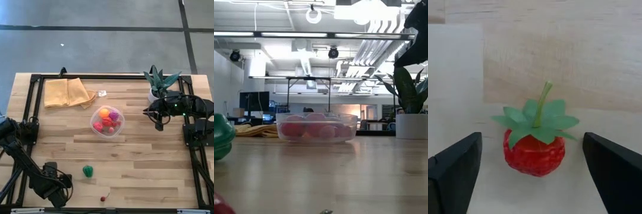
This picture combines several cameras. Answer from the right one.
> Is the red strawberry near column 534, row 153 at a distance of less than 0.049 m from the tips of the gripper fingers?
yes
